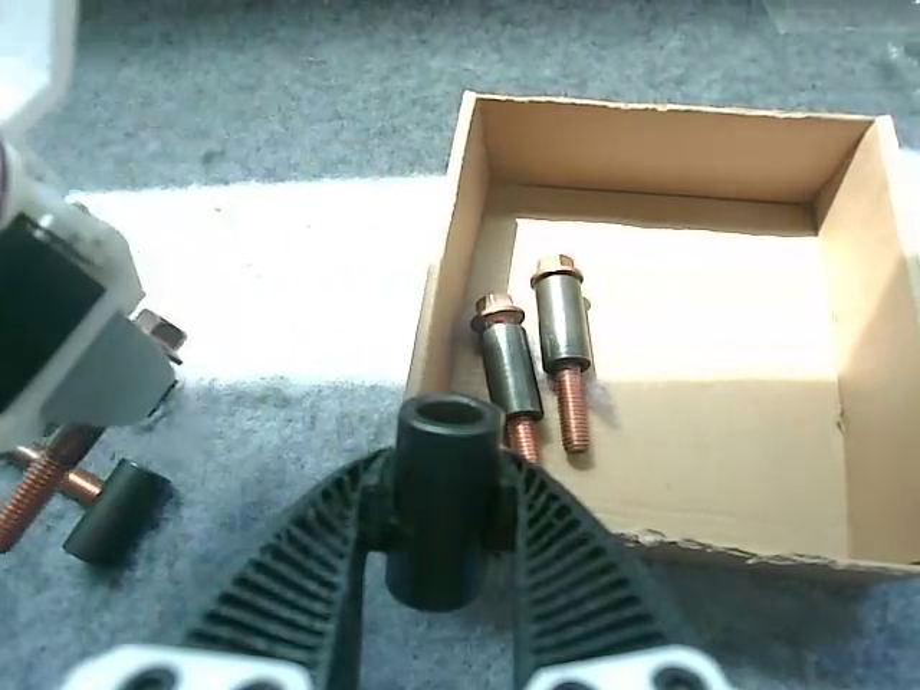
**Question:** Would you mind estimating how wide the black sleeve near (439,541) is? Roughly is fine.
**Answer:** 2 cm

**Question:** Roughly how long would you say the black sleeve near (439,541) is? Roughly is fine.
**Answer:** 4 cm

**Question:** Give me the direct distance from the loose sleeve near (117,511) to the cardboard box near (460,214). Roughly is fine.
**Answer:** 15 cm

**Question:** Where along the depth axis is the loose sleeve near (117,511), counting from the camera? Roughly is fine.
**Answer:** 22 cm

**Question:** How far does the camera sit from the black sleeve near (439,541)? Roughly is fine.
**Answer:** 11 cm

